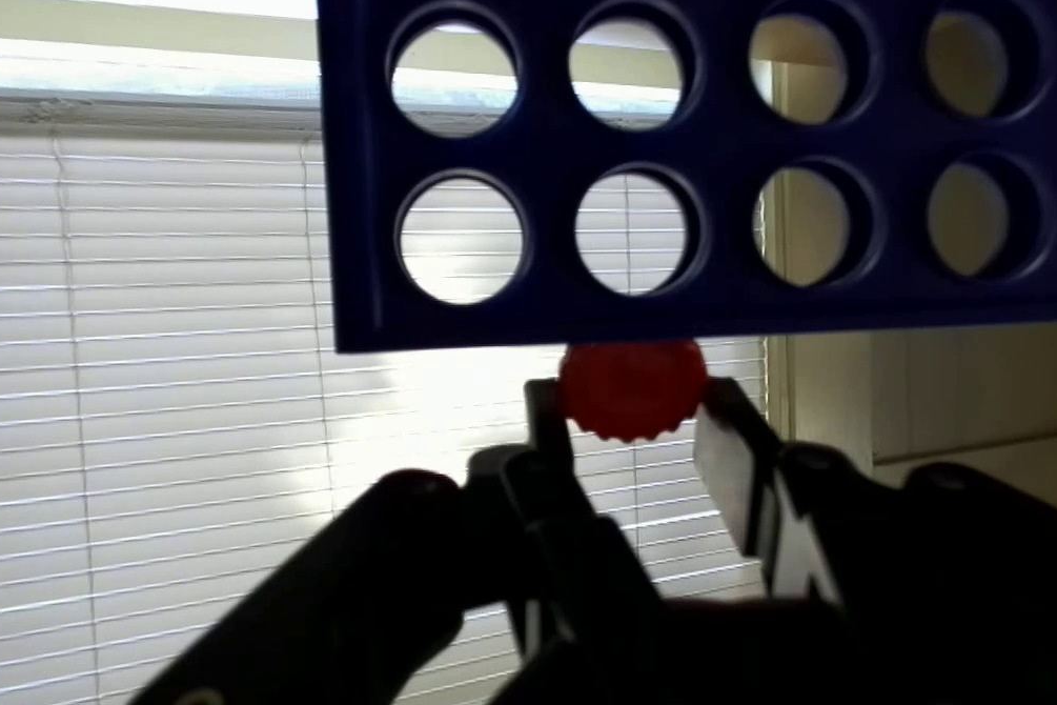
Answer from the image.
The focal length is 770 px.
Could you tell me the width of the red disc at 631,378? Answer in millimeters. Approximately 20 mm.
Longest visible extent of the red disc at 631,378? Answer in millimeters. Approximately 29 mm.
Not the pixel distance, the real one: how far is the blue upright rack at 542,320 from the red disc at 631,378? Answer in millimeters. Approximately 22 mm.
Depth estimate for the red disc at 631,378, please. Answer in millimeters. Approximately 153 mm.
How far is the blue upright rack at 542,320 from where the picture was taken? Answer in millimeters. Approximately 147 mm.
